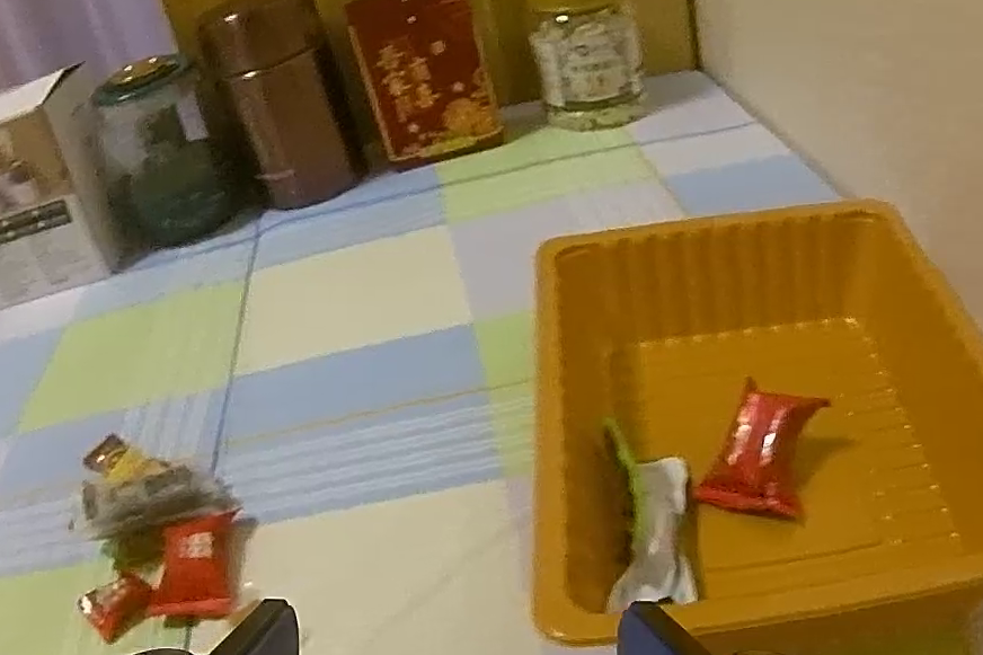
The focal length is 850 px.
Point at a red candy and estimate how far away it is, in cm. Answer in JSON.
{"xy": [751, 478], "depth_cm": 37.6}
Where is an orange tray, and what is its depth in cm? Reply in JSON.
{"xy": [932, 488], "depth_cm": 36.5}
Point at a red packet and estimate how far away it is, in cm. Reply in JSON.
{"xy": [193, 584], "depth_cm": 41.7}
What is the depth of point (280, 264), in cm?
69.0
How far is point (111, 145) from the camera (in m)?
0.697
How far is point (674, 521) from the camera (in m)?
0.371
